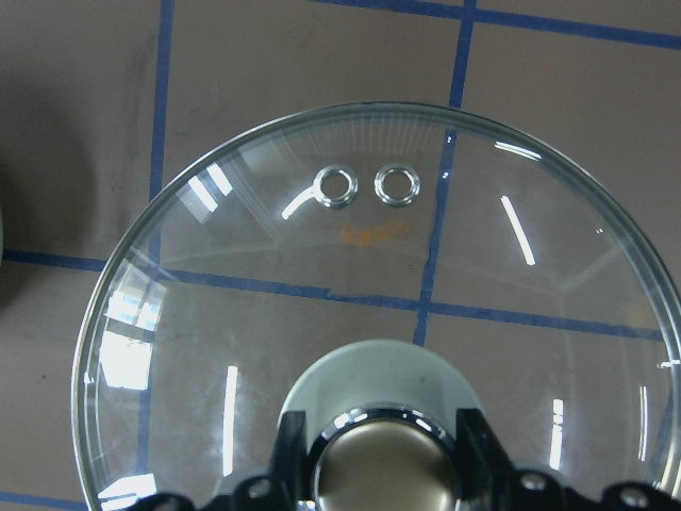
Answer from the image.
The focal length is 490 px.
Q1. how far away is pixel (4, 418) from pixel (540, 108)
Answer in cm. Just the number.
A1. 54.7

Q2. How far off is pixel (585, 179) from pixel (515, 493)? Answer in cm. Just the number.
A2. 13.4

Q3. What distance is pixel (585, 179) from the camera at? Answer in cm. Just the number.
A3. 19.6

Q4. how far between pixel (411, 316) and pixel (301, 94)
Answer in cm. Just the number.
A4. 20.0

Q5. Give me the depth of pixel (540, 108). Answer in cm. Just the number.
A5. 39.6

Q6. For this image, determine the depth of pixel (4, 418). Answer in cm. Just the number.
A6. 45.1

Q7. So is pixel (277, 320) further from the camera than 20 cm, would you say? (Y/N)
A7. Y

